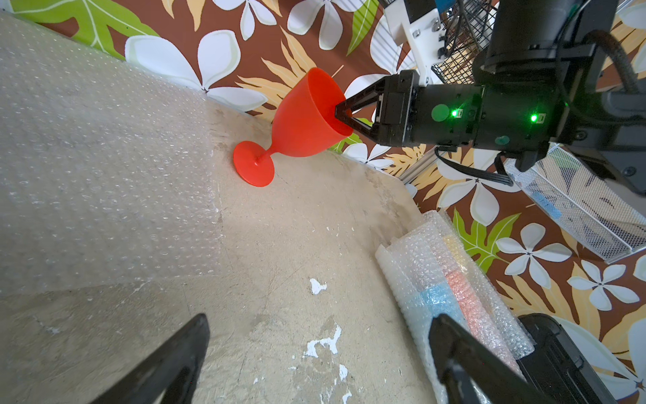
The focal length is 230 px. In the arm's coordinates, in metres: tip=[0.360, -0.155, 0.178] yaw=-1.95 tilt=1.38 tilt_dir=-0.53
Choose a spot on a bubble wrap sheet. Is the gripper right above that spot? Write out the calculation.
Bubble wrap sheet: pixel (108, 211)
Going straight down, the gripper lands at: (198, 400)
Gap right in the picture ≈ -0.132 m
Gap up in the picture ≈ 0.115 m
Picture right, in the arm's axes = (cos(yaw), sin(yaw)) = (cos(-1.95), sin(-1.95)) = (-0.370, -0.929)
Picture up, in the arm's axes = (-sin(yaw), cos(yaw)) = (0.929, -0.370)
Move = gap right × picture right + gap up × picture up = -0.132 × (-0.370, -0.929) + 0.115 × (0.929, -0.370) = (0.156, 0.080) m
Goal = tip + move = (0.360, -0.155) + (0.156, 0.080) = (0.516, -0.075) m
Length of the move = √(0.156² + 0.080²) = 0.175 m
Lined up (within 0.02 m)? 0.175 ≥ 0.02, so no
